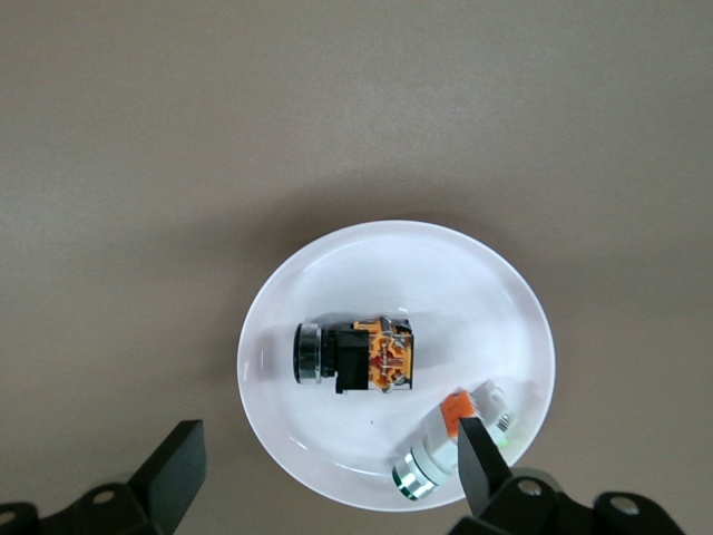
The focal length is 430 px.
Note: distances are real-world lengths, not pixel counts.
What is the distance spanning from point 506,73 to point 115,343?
28.3 cm

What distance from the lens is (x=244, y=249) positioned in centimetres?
25.7

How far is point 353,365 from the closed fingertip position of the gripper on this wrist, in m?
0.07

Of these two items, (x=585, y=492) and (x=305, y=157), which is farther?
(x=585, y=492)

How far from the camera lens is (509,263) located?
9.99 inches

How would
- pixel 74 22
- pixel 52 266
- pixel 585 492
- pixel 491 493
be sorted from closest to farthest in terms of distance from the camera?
pixel 491 493 < pixel 74 22 < pixel 52 266 < pixel 585 492

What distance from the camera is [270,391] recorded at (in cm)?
26.8

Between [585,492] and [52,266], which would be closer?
[52,266]

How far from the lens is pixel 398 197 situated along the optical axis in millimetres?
247

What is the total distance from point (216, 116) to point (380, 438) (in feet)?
0.72

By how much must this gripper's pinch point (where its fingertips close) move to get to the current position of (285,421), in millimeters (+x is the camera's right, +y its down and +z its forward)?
(-36, 37, 109)

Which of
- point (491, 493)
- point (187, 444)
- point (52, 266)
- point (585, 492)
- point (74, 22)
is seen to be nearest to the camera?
point (491, 493)

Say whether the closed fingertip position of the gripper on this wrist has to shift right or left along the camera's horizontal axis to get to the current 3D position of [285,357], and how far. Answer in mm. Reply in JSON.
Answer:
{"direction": "left", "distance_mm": 34}

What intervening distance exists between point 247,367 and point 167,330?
0.06 m

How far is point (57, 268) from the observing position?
0.860 ft

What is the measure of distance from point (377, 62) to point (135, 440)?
0.929ft

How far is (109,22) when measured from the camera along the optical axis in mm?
230

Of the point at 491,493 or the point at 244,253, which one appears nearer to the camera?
the point at 491,493

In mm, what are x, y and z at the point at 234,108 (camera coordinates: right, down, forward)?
(-69, -89, 239)

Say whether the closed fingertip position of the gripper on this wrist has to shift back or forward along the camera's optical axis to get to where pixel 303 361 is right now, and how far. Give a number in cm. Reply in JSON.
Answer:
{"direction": "forward", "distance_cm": 7.2}

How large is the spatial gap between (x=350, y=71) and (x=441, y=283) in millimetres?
129

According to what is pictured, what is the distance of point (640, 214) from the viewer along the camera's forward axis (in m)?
0.24

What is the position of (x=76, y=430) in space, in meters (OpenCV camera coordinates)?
(-0.190, 0.109, 0.287)

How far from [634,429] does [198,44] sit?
349 mm

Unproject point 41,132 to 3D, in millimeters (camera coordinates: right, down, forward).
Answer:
(-181, -78, 244)

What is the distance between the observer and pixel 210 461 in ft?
0.95

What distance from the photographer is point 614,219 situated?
0.804 feet
